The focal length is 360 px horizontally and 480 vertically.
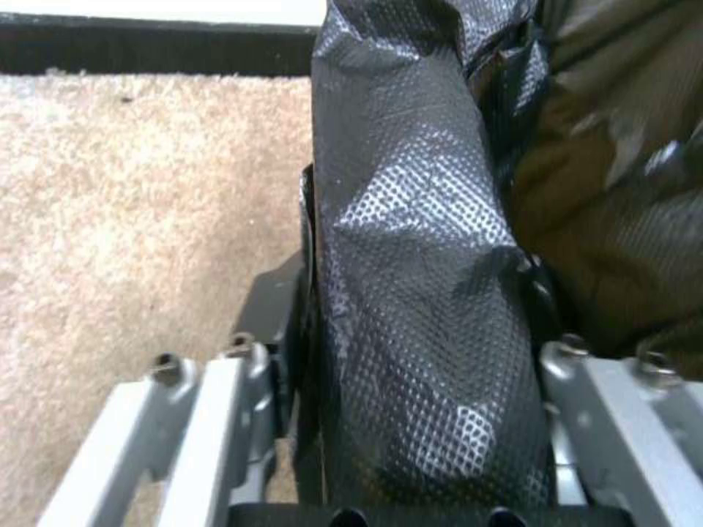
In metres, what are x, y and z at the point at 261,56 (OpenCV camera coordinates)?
(-0.106, -0.181, 0.415)

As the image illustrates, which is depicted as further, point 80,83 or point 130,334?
point 80,83

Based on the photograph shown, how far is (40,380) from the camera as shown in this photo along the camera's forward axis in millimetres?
288

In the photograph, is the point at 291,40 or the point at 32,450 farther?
the point at 291,40

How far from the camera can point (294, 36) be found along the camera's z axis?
1.334 ft

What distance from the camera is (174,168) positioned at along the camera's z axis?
0.366m

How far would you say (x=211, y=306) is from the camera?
1.076 ft

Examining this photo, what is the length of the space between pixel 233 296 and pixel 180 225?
78 millimetres

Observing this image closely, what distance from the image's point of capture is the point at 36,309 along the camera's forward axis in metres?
0.306

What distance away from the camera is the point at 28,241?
1.059 ft

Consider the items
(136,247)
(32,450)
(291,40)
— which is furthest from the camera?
(291,40)

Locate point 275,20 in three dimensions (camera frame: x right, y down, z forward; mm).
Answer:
(-84, -202, 394)

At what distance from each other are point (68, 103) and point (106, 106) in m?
0.037

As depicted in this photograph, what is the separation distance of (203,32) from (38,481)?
1.120 feet

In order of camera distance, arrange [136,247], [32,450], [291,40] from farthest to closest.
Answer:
[291,40] → [136,247] → [32,450]

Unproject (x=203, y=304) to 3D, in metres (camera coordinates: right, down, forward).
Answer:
(-0.136, 0.028, 0.327)

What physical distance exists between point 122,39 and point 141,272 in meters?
0.194

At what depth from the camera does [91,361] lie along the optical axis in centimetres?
29.9

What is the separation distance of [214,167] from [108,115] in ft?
0.400

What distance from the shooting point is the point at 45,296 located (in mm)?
310

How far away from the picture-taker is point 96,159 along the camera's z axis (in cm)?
35.7

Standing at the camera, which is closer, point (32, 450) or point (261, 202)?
point (32, 450)

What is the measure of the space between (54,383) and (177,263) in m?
0.117
